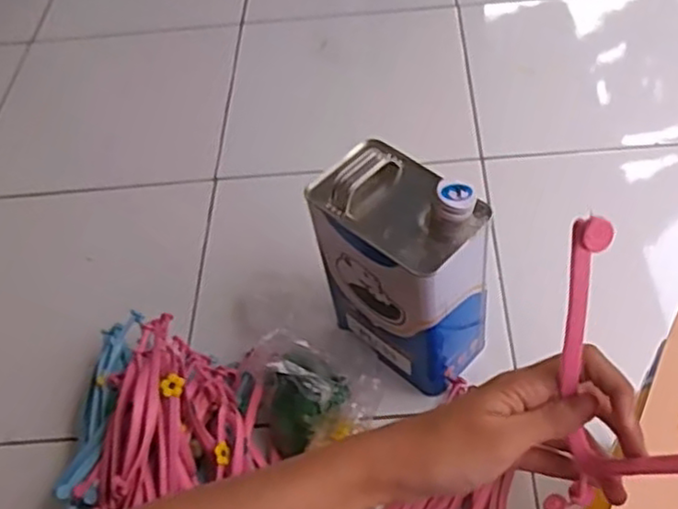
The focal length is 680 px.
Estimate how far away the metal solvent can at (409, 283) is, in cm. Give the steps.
Opposite edges: (398, 151), (398, 374)
Actual size ≈ 23.6 cm
Size in the image = 374 − 151 = 223 px
Distance from the camera = focal length × actual size / size in the image = 680 × 23.6 / 223 = 72.0 cm
